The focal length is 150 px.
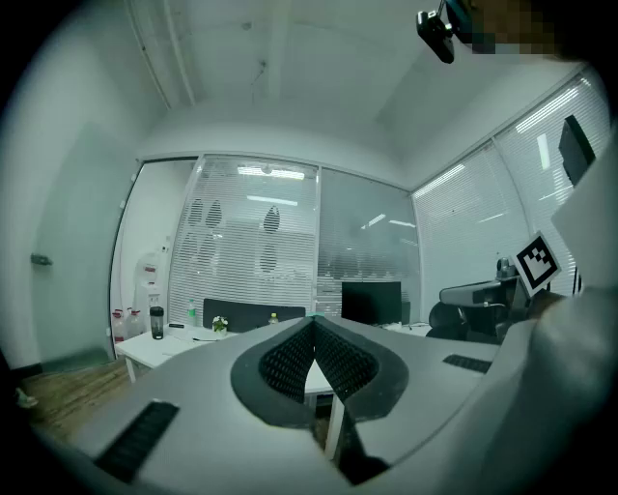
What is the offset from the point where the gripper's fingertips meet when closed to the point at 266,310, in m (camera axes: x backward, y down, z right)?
(-0.891, 0.420, -0.332)

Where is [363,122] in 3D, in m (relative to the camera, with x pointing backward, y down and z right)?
(-1.732, -1.886, 0.811)

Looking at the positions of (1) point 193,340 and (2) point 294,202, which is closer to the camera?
(1) point 193,340

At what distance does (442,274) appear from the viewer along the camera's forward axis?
119.0 cm

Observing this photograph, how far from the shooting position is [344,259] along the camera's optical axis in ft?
4.168

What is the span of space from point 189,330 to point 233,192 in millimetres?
1175

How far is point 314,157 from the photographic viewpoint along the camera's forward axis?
140.0cm

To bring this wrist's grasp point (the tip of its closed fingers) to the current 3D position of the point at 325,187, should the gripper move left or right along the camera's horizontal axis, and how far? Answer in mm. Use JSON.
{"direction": "right", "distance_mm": 150}

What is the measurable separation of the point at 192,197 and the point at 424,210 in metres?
2.490

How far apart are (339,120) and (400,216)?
1534 millimetres

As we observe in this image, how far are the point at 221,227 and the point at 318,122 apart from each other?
1.713 metres

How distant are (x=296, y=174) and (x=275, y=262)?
873 millimetres

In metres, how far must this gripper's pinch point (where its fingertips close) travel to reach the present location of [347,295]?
1.018

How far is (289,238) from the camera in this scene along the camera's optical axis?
1.216 meters

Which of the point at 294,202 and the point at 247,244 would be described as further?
the point at 294,202

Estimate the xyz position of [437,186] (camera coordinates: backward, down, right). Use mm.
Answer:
(-1287, -702, 1476)

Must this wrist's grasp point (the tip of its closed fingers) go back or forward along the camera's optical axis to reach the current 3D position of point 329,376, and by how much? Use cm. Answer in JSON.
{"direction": "back", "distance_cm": 3.0}

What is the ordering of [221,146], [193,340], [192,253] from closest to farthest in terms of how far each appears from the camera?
[193,340] → [192,253] → [221,146]

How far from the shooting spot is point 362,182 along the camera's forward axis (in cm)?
148.6

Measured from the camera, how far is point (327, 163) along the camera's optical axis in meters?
1.407

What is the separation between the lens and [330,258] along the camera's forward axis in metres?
1.243

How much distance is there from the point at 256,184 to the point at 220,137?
772mm

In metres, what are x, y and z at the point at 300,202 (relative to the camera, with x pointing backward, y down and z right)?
(-1.296, -0.406, -0.083)

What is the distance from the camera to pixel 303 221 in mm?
1267

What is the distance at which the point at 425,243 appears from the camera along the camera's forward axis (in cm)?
143.4

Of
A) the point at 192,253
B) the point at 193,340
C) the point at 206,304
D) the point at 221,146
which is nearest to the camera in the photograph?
the point at 193,340

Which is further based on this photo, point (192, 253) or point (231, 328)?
point (192, 253)
